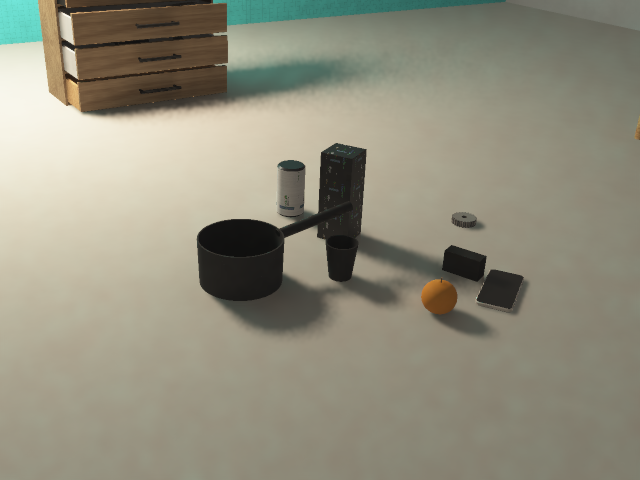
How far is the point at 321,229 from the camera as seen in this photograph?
5.521ft

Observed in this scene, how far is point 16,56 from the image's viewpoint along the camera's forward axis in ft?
10.017

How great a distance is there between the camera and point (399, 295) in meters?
1.484

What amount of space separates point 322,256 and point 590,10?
11.272ft

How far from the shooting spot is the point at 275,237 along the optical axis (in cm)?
152.5

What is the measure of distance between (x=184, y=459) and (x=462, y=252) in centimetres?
75.0

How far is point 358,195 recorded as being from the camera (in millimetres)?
1656

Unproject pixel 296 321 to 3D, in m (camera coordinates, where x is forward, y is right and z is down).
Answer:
(1.385, -0.043, 0.149)

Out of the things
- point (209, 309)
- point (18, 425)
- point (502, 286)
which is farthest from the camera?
point (502, 286)

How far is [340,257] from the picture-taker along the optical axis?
1.489 meters

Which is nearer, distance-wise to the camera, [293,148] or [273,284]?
[273,284]

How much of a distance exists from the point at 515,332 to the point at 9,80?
7.023ft

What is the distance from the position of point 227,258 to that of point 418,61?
212.3 cm

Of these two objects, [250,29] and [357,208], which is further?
[250,29]

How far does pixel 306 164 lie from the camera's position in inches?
82.80

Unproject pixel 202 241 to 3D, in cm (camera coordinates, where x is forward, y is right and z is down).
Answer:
(149.9, -23.3, 0.3)

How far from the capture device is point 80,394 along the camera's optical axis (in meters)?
1.173

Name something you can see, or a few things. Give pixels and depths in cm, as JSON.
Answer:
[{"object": "box", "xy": [464, 263], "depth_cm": 154.6}, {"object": "can", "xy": [290, 188], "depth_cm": 175.0}]
